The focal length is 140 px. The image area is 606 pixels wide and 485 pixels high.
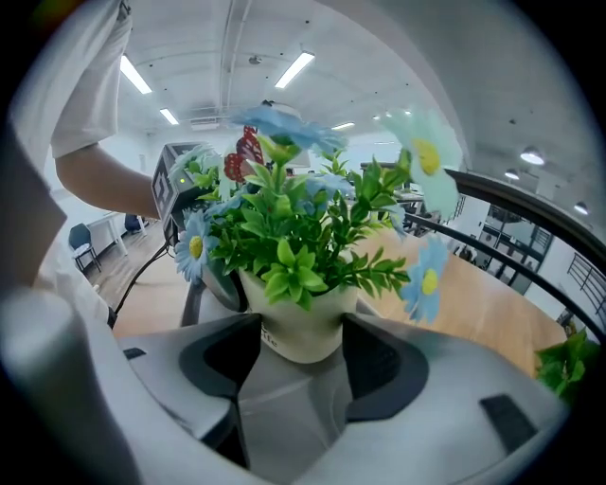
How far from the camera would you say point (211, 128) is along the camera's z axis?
3.85 m

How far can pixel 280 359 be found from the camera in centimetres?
11.6

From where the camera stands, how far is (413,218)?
1.886 ft

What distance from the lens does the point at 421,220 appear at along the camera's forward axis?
0.54 m
